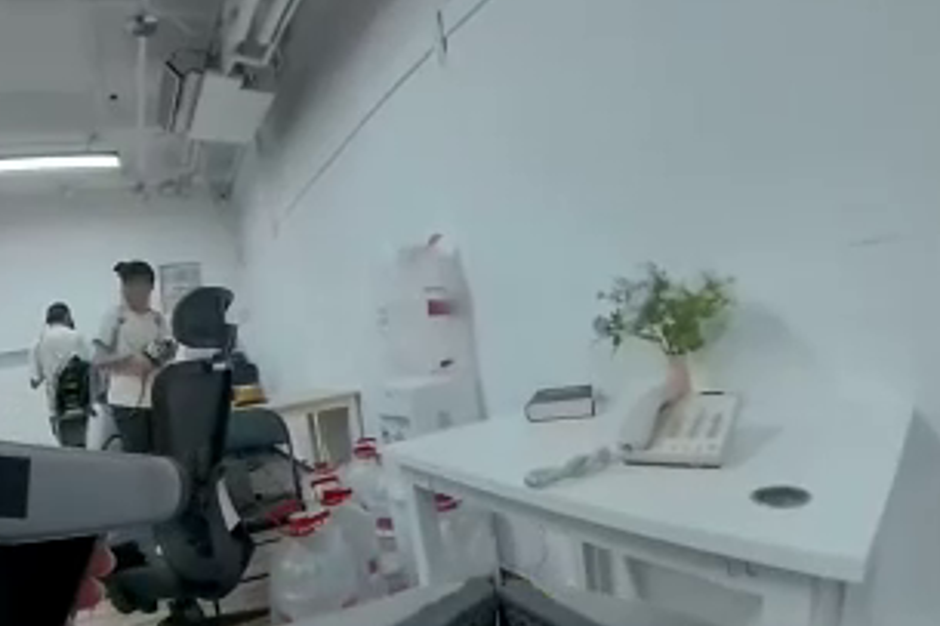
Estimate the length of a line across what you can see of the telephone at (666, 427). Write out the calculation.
True size ≈ 16.5 cm
Endpoints: (622, 423), (733, 433)
Size in the image = √((733 - 622)² + (433 - 423)²) = 111 px
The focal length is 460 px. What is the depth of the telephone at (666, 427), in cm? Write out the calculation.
Depth = focal length × true size / size in the image = 460 × 16.5 / 111 = 68.4 cm
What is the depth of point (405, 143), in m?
1.964
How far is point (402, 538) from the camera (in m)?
1.777
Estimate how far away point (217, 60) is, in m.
2.650
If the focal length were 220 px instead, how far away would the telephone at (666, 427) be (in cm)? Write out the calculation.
Depth = focal length × true size / size in the image = 220 × 16.5 / 111 = 32.7 cm
